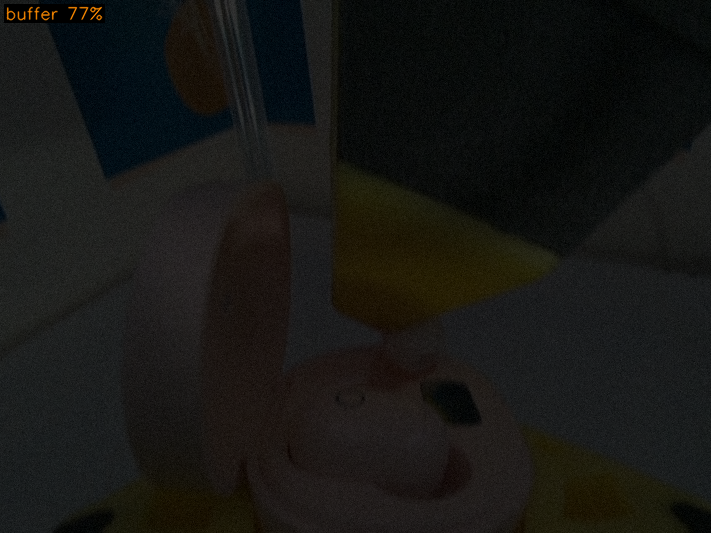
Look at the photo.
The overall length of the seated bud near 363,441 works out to 2.0 cm.
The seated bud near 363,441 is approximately 1.3 cm in width.
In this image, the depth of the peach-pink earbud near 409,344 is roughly 8.8 cm.
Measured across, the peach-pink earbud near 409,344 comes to 1.1 cm.
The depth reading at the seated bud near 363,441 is 6.0 cm.
